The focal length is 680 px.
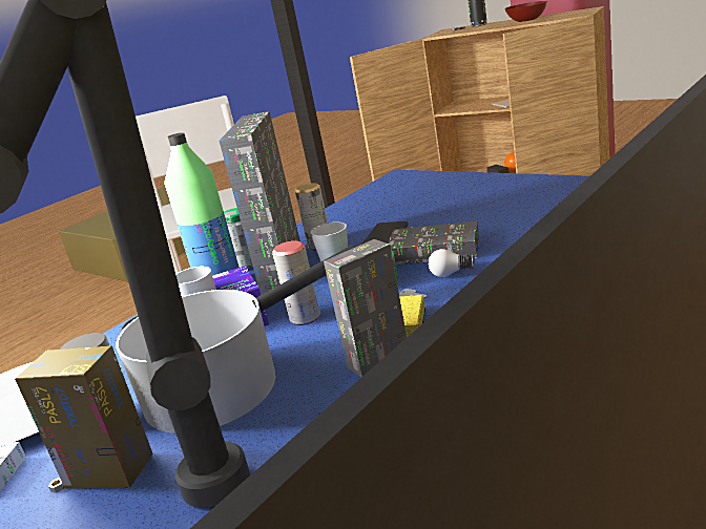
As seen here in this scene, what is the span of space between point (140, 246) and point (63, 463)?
1.125 ft

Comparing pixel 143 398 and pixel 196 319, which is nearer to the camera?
pixel 143 398

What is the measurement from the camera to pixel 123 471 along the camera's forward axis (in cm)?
81.5

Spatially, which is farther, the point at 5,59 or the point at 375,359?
the point at 375,359

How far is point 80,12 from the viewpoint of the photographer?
1.870 feet

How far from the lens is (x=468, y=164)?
2483mm

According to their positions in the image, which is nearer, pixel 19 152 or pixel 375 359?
pixel 19 152

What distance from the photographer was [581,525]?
0.68 meters

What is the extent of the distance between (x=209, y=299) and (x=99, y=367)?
10.76 inches

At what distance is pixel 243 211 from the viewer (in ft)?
3.94

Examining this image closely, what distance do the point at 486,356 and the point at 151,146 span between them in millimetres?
2586

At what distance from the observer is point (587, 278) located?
0.62 m

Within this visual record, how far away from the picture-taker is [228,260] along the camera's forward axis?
127.7 centimetres

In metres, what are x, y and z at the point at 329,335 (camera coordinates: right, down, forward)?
(-0.038, 0.113, 1.080)

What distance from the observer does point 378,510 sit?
39.5 cm

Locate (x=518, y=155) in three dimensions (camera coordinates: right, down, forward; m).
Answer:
(0.497, -0.327, 2.027)

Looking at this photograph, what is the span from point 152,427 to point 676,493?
770 mm
